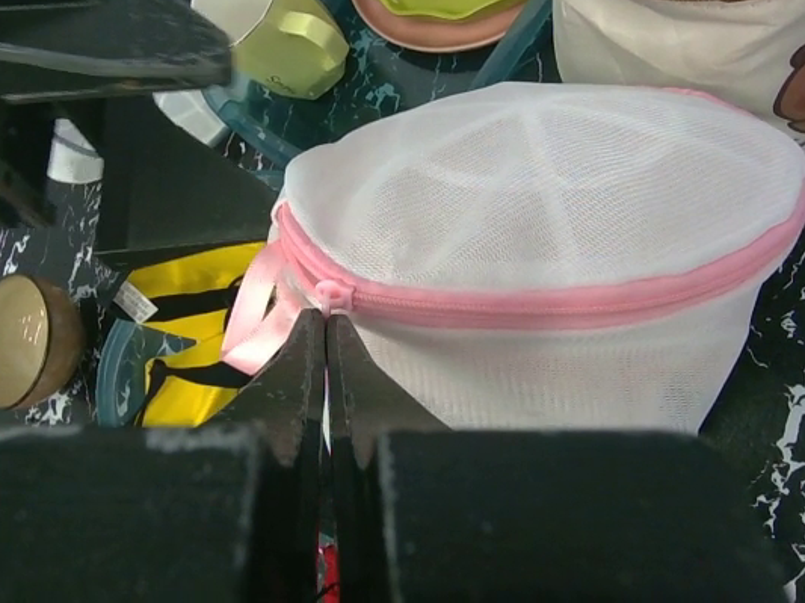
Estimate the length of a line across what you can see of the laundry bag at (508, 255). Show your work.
Physical span ≈ 13.4 cm
Endpoints: (264, 249), (777, 263)
Span in pixels = sqrt((777 - 264)^2 + (263 - 249)^2) = 513 px
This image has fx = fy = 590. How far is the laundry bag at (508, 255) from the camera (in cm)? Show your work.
Depth = focal length * physical span / span in pixels = 590 * 13.4 / 513 = 15.4 cm
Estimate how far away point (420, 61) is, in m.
0.460
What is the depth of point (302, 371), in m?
0.103
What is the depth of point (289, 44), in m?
0.411
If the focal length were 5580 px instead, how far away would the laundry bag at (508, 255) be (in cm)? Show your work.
Depth = focal length * physical span / span in pixels = 5580 * 13.4 / 513 = 145.8 cm
